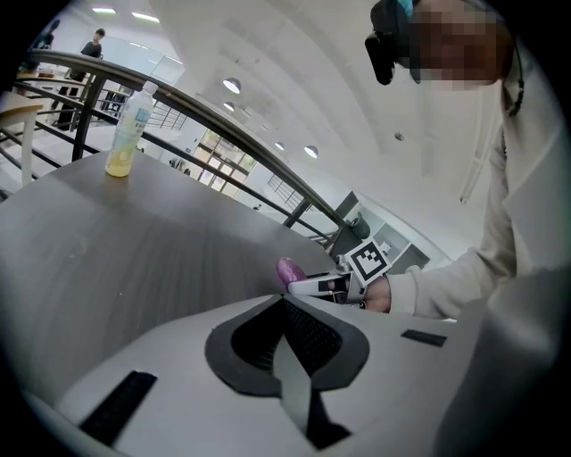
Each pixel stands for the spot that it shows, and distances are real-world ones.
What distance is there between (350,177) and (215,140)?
6.38 meters

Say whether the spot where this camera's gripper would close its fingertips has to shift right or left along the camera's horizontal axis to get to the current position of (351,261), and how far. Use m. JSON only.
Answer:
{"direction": "right", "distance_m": 0.111}

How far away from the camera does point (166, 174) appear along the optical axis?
0.33 metres

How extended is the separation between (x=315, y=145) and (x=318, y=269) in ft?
20.69

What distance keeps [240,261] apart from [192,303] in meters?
0.14

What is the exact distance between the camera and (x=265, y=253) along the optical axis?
1.262ft

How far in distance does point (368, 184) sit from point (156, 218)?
4345mm

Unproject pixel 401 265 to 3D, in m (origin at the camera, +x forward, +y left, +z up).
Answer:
(3.225, -3.688, -1.208)

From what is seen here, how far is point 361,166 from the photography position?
145.07 inches

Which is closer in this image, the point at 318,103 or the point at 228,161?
the point at 318,103

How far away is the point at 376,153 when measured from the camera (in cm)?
332.9

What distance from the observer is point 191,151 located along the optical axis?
5233 mm

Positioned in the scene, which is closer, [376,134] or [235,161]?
[376,134]

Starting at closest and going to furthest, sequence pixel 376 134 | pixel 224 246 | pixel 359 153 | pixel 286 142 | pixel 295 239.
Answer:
pixel 224 246, pixel 295 239, pixel 376 134, pixel 359 153, pixel 286 142

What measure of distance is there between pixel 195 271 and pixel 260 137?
773.3cm

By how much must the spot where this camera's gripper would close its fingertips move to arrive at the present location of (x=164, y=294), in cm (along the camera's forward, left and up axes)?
(2.0, 15.9, -3.5)

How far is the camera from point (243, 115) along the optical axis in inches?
202.29

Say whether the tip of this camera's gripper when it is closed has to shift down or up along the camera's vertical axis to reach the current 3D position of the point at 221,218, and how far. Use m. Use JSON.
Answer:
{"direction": "up", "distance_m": 0.077}

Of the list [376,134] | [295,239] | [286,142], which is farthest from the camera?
[286,142]

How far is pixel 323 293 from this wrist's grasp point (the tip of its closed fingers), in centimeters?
14.4

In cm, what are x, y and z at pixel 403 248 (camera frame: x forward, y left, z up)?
(335.5, -385.0, -70.6)

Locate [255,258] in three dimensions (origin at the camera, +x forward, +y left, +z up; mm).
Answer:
(336, 67, -83)

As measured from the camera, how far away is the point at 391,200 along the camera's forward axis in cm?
278.1

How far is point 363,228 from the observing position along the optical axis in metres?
1.04

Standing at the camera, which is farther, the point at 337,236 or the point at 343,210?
the point at 343,210

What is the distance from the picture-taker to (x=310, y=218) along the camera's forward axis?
3.14 meters

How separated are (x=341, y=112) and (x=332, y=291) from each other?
4528 millimetres
